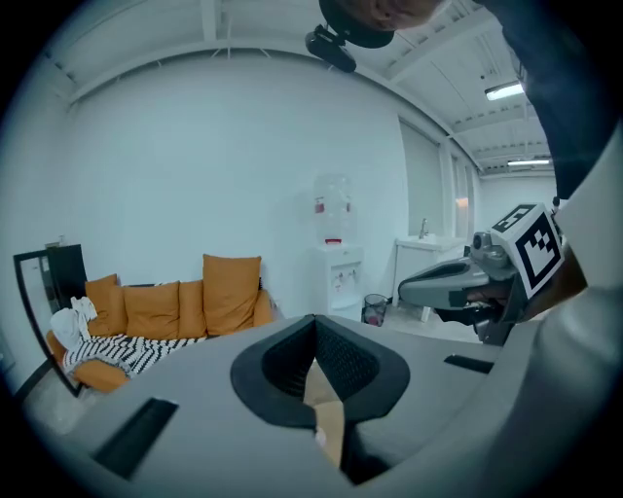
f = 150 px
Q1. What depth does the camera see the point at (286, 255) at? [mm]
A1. 1193 mm.

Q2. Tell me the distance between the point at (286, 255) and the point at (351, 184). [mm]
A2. 904 mm.

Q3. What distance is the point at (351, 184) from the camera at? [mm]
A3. 1320 mm.

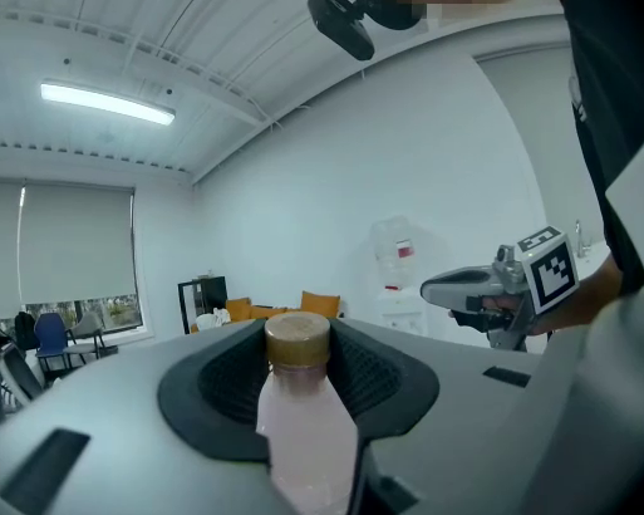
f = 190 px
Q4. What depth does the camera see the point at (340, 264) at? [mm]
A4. 1807 mm.

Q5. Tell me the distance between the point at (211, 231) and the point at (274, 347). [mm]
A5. 3416 mm.

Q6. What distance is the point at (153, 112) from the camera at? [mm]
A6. 952 mm.

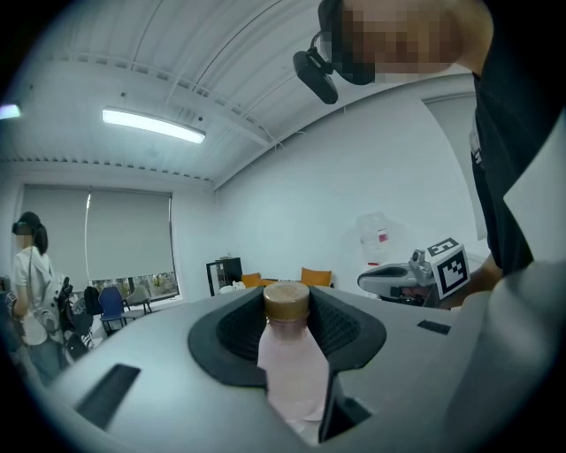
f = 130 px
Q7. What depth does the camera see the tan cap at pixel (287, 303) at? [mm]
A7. 73 mm.

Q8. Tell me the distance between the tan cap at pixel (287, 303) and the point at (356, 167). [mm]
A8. 1780 mm.

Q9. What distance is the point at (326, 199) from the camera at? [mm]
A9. 1668 mm.

